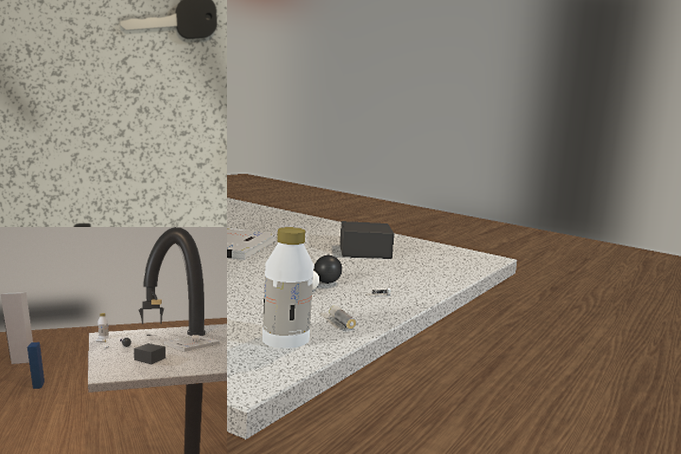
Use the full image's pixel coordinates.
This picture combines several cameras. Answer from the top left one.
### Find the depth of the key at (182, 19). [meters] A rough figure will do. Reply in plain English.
The depth of the key at (182, 19) is 0.15 m.

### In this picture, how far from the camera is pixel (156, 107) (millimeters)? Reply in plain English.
Pixel (156, 107) appears at a camera distance of 156 mm.

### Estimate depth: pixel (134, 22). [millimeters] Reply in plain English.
The camera is separated from pixel (134, 22) by 153 mm.

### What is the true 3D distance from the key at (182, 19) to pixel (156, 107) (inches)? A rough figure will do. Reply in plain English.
Pixel (156, 107) lies at a distance from the key at (182, 19) of about 2 in.

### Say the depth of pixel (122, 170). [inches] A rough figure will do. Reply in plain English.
From the viewpoint of this photo, pixel (122, 170) is 6 in away.

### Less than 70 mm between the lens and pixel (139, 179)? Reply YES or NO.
NO

